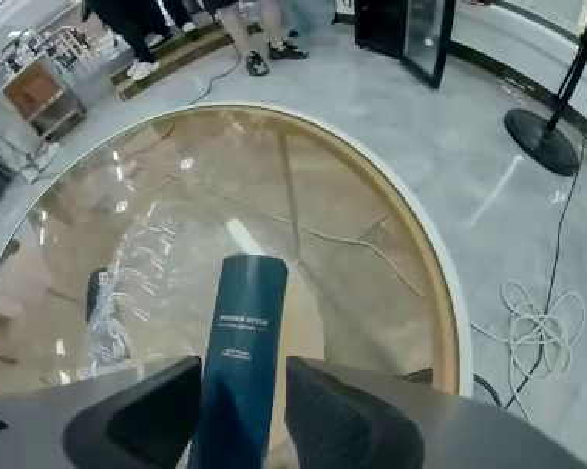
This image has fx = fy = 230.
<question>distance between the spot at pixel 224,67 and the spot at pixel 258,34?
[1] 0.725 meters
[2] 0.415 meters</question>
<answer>[1] 0.725 meters</answer>
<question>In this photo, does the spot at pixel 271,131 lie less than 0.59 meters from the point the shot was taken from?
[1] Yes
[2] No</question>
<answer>[1] Yes</answer>
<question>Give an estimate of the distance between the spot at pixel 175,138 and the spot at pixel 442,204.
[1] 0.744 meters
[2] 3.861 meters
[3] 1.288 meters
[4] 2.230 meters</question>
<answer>[1] 0.744 meters</answer>
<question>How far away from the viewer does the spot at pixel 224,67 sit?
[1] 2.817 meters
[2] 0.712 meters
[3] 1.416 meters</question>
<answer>[3] 1.416 meters</answer>
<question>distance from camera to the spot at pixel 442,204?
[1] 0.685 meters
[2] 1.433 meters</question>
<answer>[1] 0.685 meters</answer>
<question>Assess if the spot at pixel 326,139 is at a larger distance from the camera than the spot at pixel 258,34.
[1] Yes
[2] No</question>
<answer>[2] No</answer>
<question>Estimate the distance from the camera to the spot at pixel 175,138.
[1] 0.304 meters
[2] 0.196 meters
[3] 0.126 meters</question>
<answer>[1] 0.304 meters</answer>
